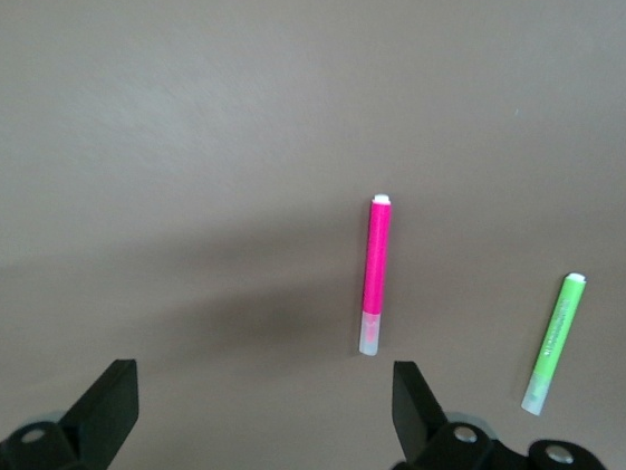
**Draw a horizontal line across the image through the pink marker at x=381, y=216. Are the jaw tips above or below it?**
Below

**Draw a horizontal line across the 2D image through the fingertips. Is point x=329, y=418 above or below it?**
Below

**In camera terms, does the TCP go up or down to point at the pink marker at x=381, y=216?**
Up

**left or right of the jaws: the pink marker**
Right

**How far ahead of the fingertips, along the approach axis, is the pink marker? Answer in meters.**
About 0.184 m

